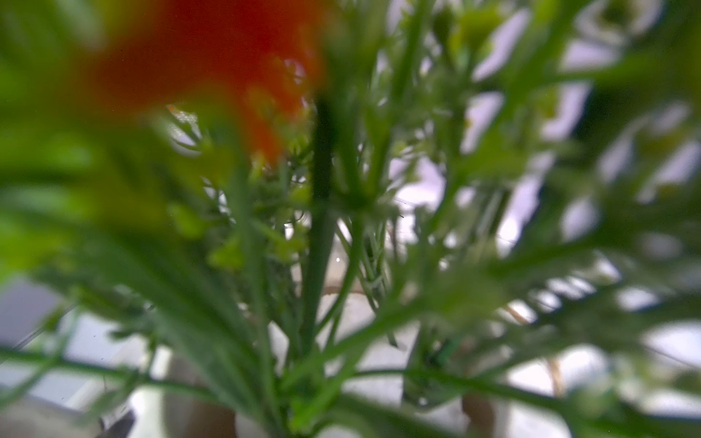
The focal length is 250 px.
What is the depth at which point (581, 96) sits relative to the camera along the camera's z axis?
0.06 m

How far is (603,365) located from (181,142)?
0.11 m

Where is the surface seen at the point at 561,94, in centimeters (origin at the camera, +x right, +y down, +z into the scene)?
(5.5, -2.9, 6.2)

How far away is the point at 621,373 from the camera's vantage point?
0.06 meters

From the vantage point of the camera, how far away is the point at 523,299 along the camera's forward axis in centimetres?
6.4

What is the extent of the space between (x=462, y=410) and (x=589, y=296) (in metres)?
0.05

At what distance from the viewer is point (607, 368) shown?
63 millimetres

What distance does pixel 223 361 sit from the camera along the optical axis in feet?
0.24

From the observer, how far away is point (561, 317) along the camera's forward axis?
65 mm

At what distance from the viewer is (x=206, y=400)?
0.07 metres

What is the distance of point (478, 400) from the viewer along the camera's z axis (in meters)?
0.07

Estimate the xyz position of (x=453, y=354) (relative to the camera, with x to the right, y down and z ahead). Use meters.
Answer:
(0.038, 0.046, 0.086)

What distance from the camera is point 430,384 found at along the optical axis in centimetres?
8.6

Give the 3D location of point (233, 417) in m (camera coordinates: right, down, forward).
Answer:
(-0.037, 0.062, 0.080)
